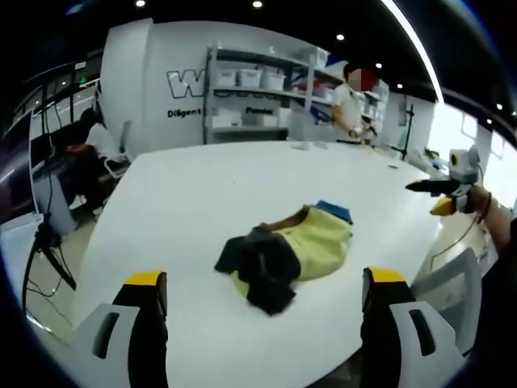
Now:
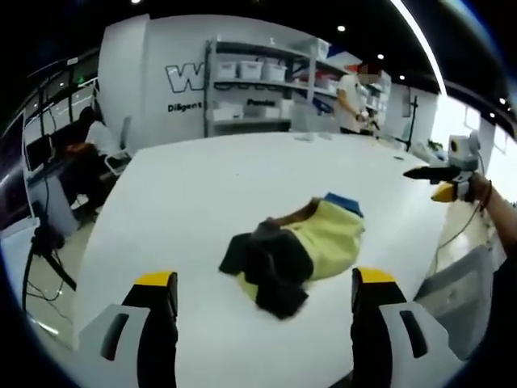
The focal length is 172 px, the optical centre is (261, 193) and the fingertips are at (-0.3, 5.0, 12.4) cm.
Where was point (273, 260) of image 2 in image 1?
[264, 261]
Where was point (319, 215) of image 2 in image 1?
[309, 221]
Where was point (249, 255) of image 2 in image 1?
[243, 255]
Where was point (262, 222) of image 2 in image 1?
[255, 227]
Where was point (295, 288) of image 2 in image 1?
[283, 287]
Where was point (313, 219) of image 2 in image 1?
[303, 225]
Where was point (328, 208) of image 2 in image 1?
[317, 214]
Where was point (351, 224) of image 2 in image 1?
[338, 229]
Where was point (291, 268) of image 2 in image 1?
[280, 269]
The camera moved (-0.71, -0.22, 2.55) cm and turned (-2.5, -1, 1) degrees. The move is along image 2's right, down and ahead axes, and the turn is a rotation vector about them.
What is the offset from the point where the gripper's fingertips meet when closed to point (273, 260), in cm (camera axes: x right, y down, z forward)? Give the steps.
Same point in image 1: (264, 261)
Lens distortion: small
Without the rotation = (264, 261) rotated by (2.5, 1, -1) degrees = (268, 252)
Parallax in y = 252 − 260 = -8 px, too small to triangulate
Estimated depth ≈ 22.4 cm
Right of the camera ≈ 1.6 cm
Down from the camera ≈ 9.2 cm
Offset = (right, down, depth) − fingertips = (1.6, 9.2, 22.4) − (-0.3, 5.0, 12.4) = (1.9, 4.2, 10.0) cm
Would the fingertips close on that exact spot? no
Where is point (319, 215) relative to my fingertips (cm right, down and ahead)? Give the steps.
Same point in image 1: (309, 221)
Lens distortion: small
Without the rotation = (309, 221) rotated by (2.5, 1, -1) degrees = (312, 213)
Parallax in x = 312 − 319 = -7 px, too small to triangulate
Estimated depth ≈ 34.7 cm
Right of the camera ≈ 12.2 cm
Down from the camera ≈ 4.6 cm
Offset = (right, down, depth) − fingertips = (12.2, 4.6, 34.7) − (-0.3, 5.0, 12.4) = (12.5, -0.4, 22.3) cm
Would the fingertips close on that exact spot? no
